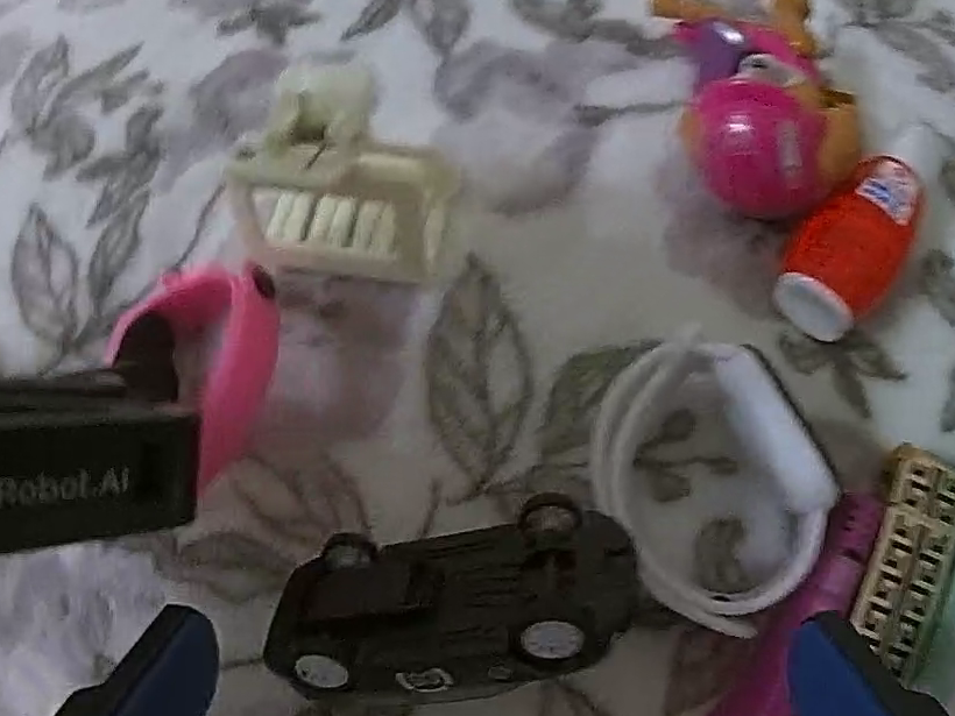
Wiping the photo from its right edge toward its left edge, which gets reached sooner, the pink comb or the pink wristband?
The pink comb
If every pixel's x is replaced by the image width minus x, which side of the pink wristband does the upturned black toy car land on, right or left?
Left
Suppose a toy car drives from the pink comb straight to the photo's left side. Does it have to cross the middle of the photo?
Yes
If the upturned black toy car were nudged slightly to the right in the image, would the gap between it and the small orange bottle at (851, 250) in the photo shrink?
Yes
